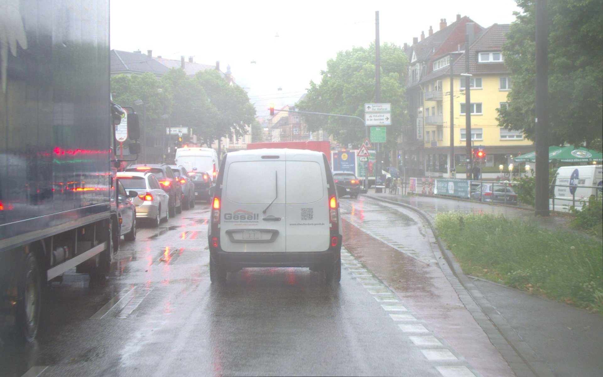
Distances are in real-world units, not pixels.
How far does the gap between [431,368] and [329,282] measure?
5378 millimetres

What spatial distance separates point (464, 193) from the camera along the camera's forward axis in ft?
157

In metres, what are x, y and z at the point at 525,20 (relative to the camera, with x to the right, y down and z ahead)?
(10.70, -7.68, 50.82)

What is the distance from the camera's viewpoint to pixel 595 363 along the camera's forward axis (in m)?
8.46

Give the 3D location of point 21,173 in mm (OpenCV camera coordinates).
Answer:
(-1744, -70, 6743)

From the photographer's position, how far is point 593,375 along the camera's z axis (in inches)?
316

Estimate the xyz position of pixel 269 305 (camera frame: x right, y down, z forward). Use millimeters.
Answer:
(-374, 1482, 13316)

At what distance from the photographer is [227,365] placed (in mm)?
13332

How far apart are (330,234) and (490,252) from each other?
4.05 meters

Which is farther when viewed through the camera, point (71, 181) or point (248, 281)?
point (248, 281)

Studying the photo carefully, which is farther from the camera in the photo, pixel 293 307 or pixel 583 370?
pixel 293 307

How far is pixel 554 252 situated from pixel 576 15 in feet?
120

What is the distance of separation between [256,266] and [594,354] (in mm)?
5509

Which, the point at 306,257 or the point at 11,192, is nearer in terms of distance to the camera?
the point at 11,192

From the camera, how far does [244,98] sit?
13.5m

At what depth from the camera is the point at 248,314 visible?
44.2 feet

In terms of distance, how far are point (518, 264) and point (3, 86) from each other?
9924mm

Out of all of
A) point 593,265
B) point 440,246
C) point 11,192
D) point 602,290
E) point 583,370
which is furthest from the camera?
point 440,246

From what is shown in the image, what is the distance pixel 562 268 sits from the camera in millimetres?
13301

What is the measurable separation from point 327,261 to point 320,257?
0.13 m

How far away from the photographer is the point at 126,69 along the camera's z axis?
676 cm

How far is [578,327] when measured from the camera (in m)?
10.3

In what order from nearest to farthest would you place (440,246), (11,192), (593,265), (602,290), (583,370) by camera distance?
(11,192), (583,370), (602,290), (593,265), (440,246)
